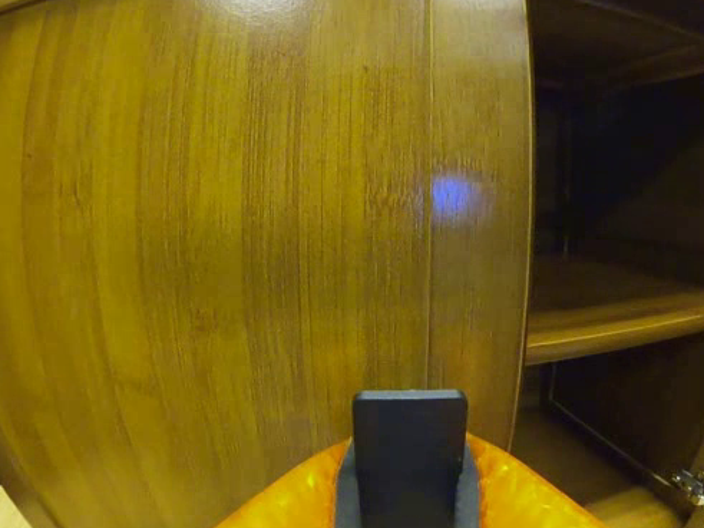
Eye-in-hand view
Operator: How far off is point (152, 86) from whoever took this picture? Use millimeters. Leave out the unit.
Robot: 142
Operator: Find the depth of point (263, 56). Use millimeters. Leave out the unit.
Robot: 136
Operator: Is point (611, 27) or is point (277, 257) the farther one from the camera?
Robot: point (611, 27)
